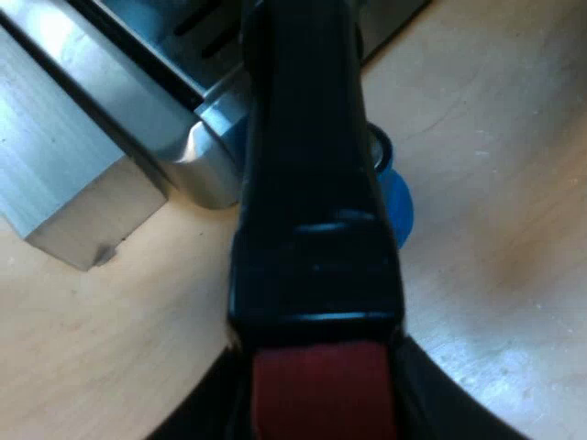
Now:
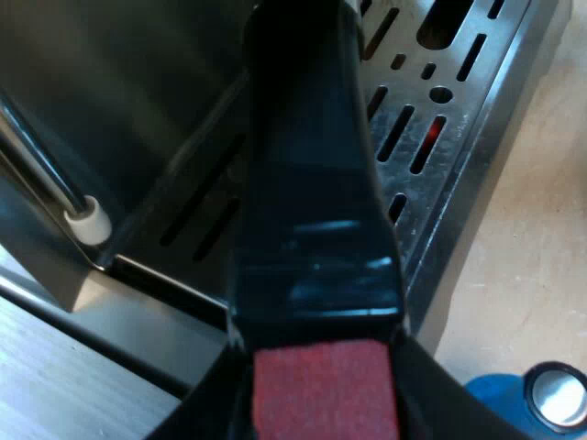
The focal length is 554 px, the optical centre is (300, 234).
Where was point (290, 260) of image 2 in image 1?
moved
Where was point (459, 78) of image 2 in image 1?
out of view
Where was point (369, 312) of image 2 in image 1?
moved
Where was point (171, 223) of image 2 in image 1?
out of view
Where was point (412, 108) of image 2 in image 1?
out of view
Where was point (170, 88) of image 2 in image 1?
out of view
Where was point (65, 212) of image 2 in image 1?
out of view
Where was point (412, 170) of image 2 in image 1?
out of view
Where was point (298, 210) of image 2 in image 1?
moved
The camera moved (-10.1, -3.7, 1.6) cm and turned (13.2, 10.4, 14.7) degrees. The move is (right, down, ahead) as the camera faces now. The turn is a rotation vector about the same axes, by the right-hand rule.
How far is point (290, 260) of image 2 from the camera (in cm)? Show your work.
Match in image 1: it moved, so can't triangulate
Depth ≈ 8.3 cm
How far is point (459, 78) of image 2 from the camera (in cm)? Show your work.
Match in image 1: out of view, so can't triangulate
Depth ≈ 27.5 cm
